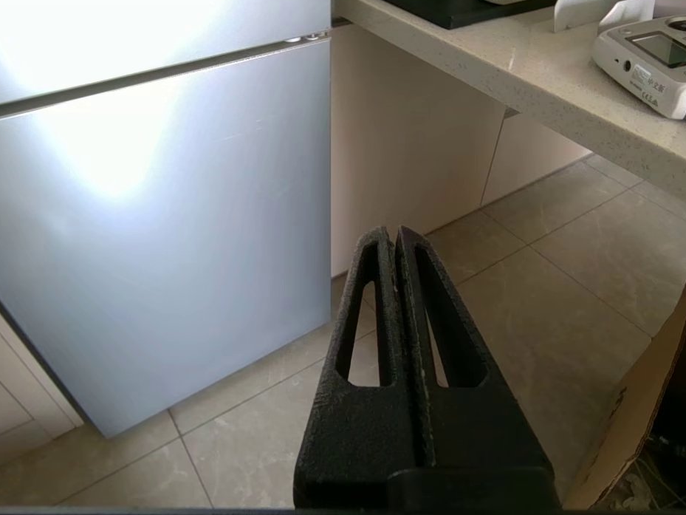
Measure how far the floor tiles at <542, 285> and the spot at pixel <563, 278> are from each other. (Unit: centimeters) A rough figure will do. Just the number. 8
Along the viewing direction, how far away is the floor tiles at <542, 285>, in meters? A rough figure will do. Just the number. 1.46
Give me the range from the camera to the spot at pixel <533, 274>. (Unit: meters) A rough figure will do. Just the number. 1.49
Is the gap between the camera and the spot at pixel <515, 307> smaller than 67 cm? No
